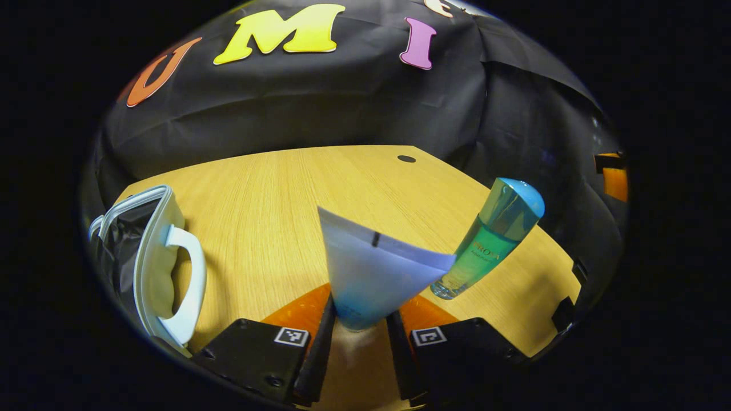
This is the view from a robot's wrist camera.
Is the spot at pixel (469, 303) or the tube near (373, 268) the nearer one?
It's the tube near (373, 268).
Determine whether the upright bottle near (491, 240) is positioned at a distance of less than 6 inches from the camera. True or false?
True
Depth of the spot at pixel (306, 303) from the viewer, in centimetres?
10.5 centimetres or so.
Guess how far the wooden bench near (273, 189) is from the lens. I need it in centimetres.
28.1 centimetres from the camera.
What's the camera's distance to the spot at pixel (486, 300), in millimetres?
I'd say 158 millimetres.
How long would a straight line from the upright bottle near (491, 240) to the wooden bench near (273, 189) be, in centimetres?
My estimate is 30.6 centimetres.
